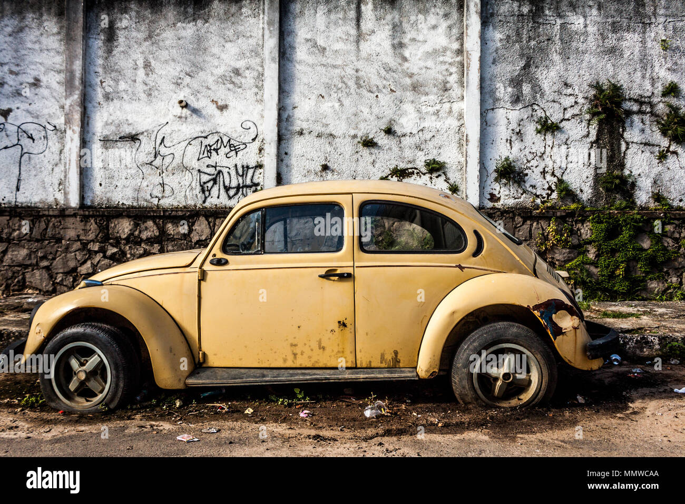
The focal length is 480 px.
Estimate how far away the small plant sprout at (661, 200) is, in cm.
737.5
